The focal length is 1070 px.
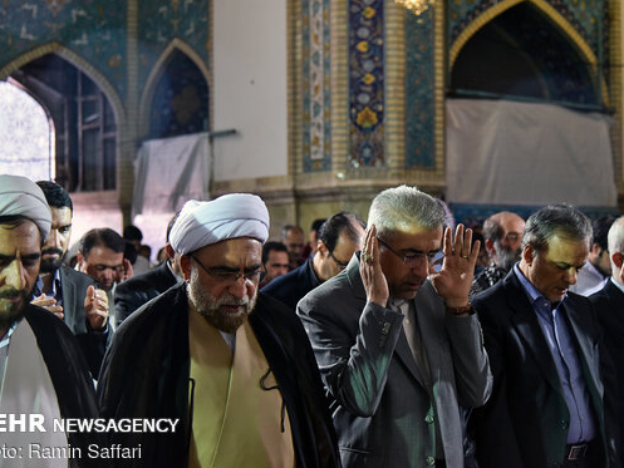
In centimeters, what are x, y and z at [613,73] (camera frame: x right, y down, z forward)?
(362, -193, 1279)

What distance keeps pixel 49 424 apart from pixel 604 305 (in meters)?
2.55

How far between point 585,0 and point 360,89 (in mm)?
3540

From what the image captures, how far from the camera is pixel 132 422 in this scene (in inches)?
105

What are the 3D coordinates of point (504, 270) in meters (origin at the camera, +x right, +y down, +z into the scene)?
(1.07, 0.20, 5.94)

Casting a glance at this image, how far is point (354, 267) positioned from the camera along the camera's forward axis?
339 cm

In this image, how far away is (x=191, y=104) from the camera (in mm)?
13885

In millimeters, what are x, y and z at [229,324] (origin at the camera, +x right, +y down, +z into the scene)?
(-222, 242, 2880)

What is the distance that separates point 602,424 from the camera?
3.68 metres

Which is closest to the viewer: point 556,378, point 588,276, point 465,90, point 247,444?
point 247,444

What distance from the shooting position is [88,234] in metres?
4.93

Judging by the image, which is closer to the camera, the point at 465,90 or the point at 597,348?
the point at 597,348

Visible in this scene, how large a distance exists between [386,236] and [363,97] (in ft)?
25.2

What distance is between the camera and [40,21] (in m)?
13.9

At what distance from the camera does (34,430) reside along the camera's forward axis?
2275mm

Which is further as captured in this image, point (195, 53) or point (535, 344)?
point (195, 53)

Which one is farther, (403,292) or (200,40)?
(200,40)

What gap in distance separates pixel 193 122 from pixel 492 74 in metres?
3.88

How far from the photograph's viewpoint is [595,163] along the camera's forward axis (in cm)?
1237

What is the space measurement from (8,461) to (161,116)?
40.6ft

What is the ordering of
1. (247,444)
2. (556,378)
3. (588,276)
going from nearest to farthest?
(247,444) < (556,378) < (588,276)

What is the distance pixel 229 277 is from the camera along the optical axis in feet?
9.47

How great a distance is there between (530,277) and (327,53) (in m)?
7.45
